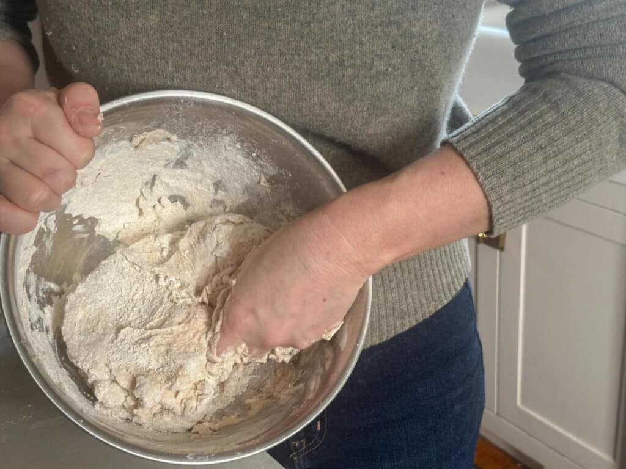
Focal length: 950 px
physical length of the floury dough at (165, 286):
210mm.
